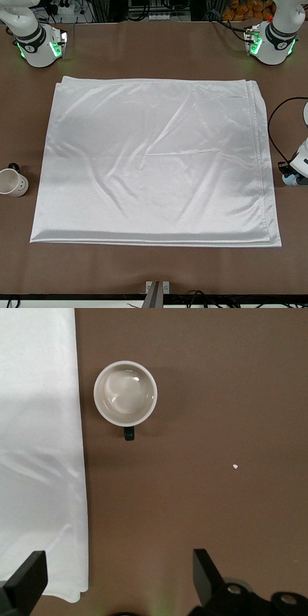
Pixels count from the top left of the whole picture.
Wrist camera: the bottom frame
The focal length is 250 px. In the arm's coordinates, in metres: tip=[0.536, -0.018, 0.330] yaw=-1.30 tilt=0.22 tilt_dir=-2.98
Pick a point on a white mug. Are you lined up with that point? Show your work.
White mug: at (125, 394)
Spot straight below the gripper: (133, 437)
Offset right in the image ~ -0.013 m
Offset up in the image ~ 0.079 m
Image right, in the arm's axes = (cos(yaw), sin(yaw)) = (cos(-1.30), sin(-1.30)) = (0.267, -0.964)
Image up, in the arm's axes = (-sin(yaw), cos(yaw)) = (0.964, 0.267)
Move = offset right * image right + offset up * image up = -0.013 * (0.267, -0.964) + 0.079 * (0.964, 0.267) = (0.073, 0.034) m
Target = tip + move = (0.536, -0.018) + (0.073, 0.034) = (0.609, 0.016) m
Distance to move = sqrt(0.073**2 + 0.034**2) = 0.081 m
Lined up (within 0.02 m)? 0.081 >= 0.02, so no
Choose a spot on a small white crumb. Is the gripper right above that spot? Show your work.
Small white crumb: at (235, 466)
Spot straight below the gripper: (133, 437)
Offset right in the image ~ 0.205 m
Offset up in the image ~ -0.063 m
Image right, in the arm's axes = (cos(yaw), sin(yaw)) = (cos(-1.30), sin(-1.30)) = (0.267, -0.964)
Image up, in the arm's axes = (-sin(yaw), cos(yaw)) = (0.964, 0.267)
Move = offset right * image right + offset up * image up = 0.205 * (0.267, -0.964) + (-0.063) * (0.964, 0.267) = (-0.006, -0.214) m
Target = tip + move = (0.536, -0.018) + (-0.006, -0.214) = (0.530, -0.232) m
Distance to move = sqrt((-0.006)**2 + (-0.214)**2) = 0.214 m
Lined up (within 0.02 m)? 0.214 >= 0.02, so no
